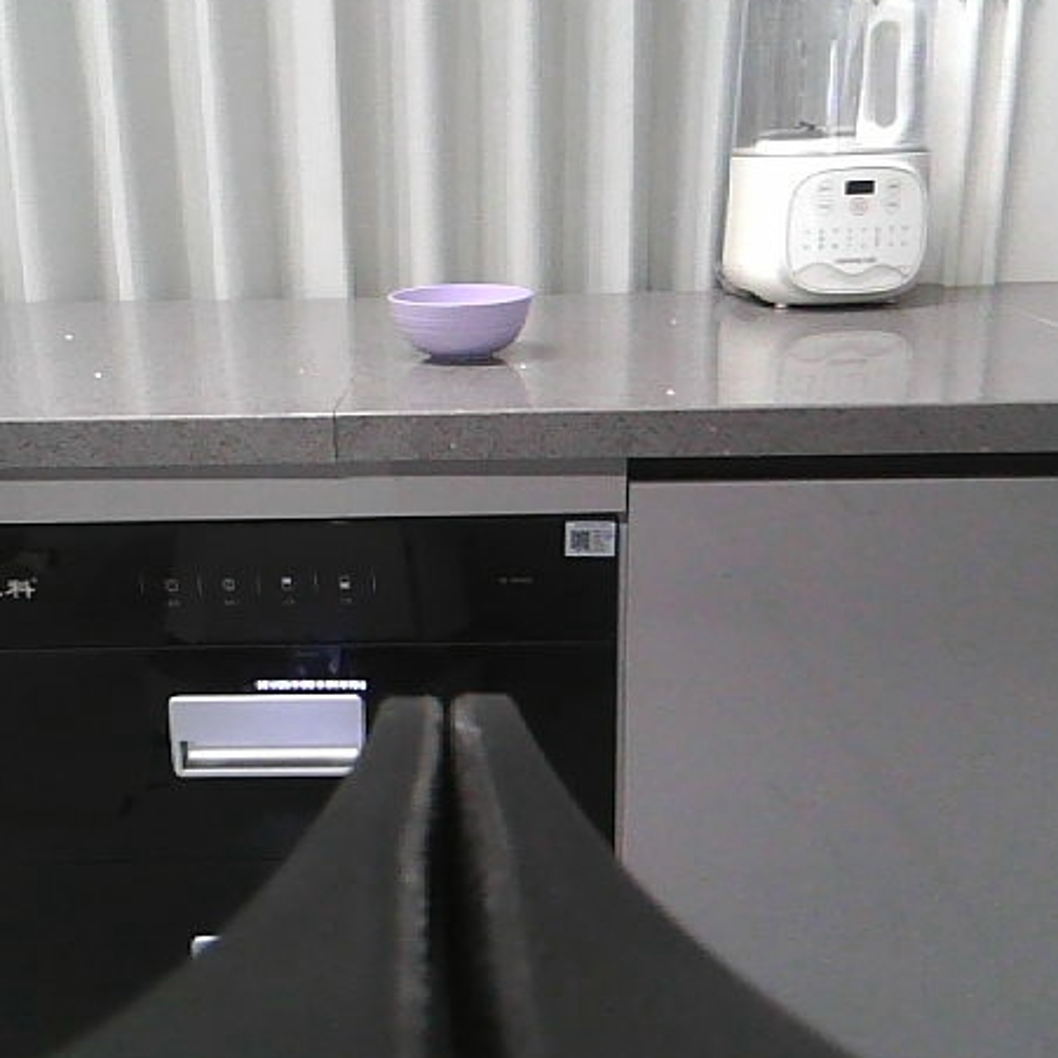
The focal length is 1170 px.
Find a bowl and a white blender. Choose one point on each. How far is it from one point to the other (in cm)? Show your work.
Bowl: at (453, 322), depth ≈ 103.2 cm
White blender: at (829, 198), depth ≈ 124.3 cm
Difference in the image plane ≈ 43.0 cm
Depth difference = 124.3 - 103.2 = 21.1 cm
Straight-line distance = √(difference in the image plane² + depth difference²) = √(43.0² + 21.1²) = 47.9 cm
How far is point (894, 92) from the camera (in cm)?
125.9
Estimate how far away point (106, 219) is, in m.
1.478
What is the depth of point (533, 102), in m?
1.401
